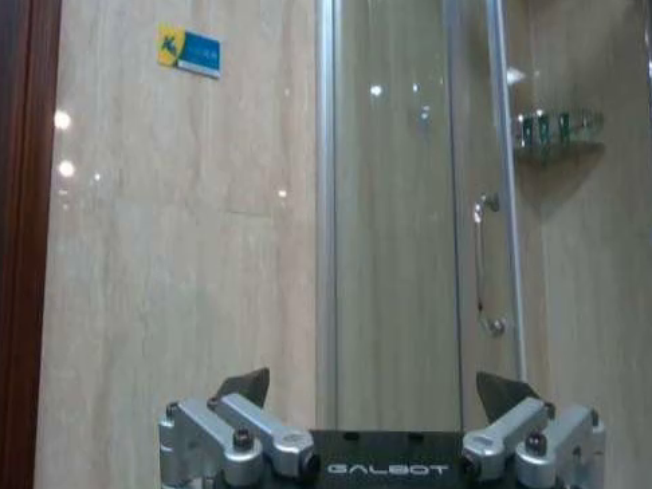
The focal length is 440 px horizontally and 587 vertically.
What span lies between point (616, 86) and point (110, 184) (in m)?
1.361

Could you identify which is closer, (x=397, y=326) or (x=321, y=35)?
(x=397, y=326)

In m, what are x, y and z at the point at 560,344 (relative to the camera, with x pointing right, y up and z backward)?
(0.743, -0.239, -1.337)

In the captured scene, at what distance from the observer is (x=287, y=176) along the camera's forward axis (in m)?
0.983

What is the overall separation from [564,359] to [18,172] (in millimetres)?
1424

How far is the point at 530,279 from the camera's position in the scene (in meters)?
1.357

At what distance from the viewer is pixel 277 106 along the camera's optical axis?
987 mm

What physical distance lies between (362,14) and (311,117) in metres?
0.243

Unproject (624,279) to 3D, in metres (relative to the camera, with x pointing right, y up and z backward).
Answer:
(0.860, -0.075, -1.198)

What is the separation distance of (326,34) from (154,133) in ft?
1.439

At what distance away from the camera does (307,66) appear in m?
1.035

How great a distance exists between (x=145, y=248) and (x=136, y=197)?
73 mm

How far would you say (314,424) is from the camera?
94.7 cm

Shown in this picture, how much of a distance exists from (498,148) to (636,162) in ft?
2.711

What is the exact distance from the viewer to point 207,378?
857mm

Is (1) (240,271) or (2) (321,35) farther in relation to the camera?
(2) (321,35)

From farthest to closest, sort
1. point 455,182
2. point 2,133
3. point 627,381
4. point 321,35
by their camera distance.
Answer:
1. point 627,381
2. point 321,35
3. point 2,133
4. point 455,182

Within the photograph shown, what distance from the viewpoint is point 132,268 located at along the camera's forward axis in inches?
32.03

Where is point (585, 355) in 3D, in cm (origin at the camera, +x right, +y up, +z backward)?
(78.6, -25.3, -127.0)

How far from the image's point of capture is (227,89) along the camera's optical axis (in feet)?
3.068

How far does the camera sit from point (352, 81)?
1.062 m

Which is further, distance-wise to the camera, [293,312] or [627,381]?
[627,381]

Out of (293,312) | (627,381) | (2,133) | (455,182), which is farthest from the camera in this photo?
(627,381)
